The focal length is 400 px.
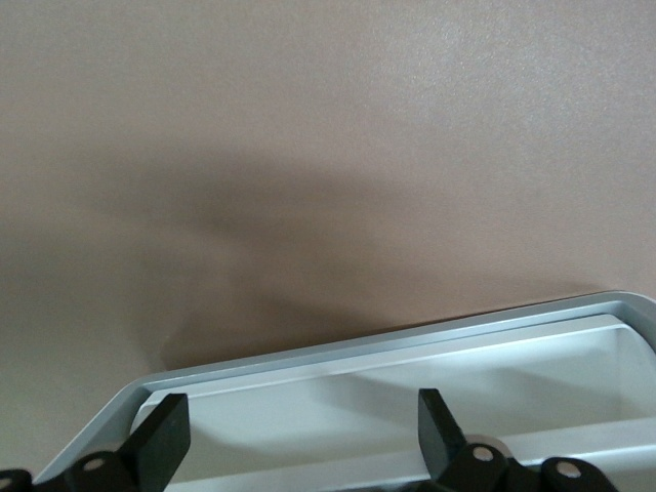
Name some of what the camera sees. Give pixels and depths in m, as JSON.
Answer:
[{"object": "pulled-out white drawer tray", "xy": [410, 343], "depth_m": 0.204}]

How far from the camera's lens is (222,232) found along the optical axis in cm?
21.1

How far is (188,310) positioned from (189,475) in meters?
0.092

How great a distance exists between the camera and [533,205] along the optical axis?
192 mm

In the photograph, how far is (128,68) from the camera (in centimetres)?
18.9

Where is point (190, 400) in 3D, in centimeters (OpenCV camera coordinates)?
(-7.6, 8.1, 21.4)

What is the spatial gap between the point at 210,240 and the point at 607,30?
0.677ft

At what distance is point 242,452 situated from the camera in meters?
0.215

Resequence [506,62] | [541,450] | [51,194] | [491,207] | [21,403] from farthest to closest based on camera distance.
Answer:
[21,403]
[51,194]
[491,207]
[506,62]
[541,450]

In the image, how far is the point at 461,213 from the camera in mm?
196

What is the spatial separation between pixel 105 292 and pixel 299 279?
0.116 metres

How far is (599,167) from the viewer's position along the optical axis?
18.3 centimetres

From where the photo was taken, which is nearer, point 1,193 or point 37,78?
point 37,78

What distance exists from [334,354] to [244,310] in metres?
0.057

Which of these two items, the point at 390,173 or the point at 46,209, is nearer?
the point at 390,173

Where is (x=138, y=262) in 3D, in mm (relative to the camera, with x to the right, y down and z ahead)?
(-108, 7, 222)

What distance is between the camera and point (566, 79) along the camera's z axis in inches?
6.82

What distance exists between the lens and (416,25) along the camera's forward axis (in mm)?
172
